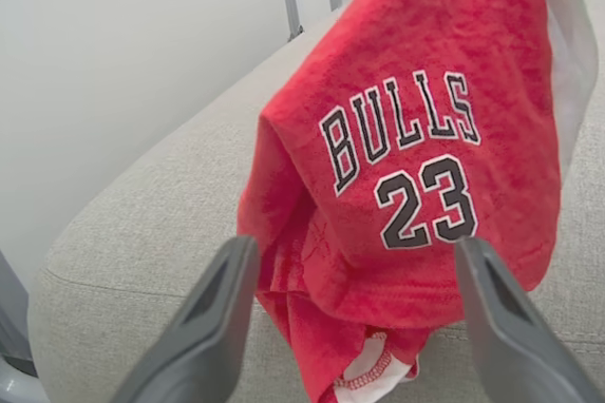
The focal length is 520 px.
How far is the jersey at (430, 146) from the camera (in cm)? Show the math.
Actual size ≈ 11.3 cm
Edges: (307, 56), (556, 240)
Apparent size = √((556 - 307)² + (240 - 56)²) = 310 px
Depth = focal length × actual size / apparent size = 520 × 11.3 / 310 = 19.0 cm
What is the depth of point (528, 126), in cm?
18.3
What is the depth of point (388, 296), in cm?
18.1
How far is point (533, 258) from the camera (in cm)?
19.4
